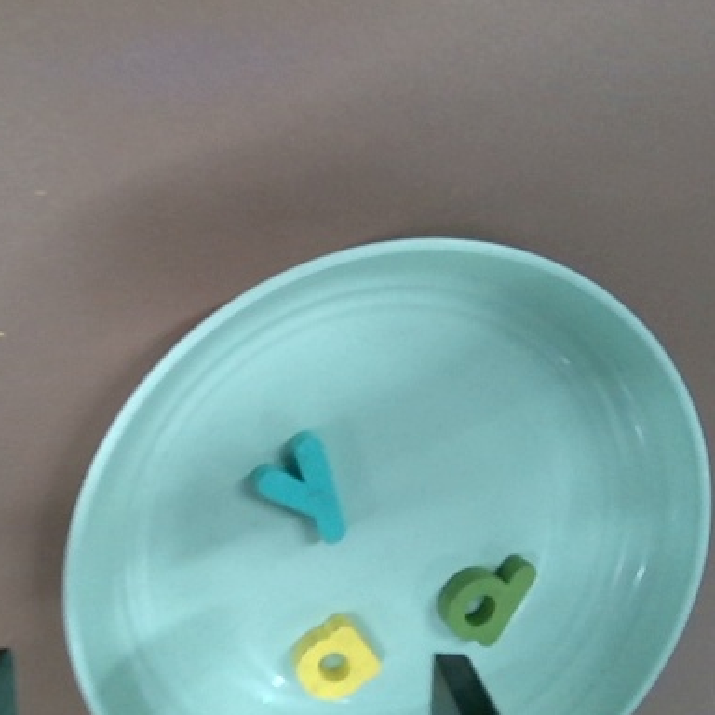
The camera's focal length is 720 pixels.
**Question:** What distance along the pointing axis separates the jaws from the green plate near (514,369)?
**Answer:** About 6.7 centimetres along the axis.

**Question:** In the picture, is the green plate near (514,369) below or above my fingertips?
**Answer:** The green plate near (514,369) appears above the fingertips in the picture.

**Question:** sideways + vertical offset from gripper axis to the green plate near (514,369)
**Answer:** Move the gripper 8.6 centimetres to the right and 6.5 centimetres up.

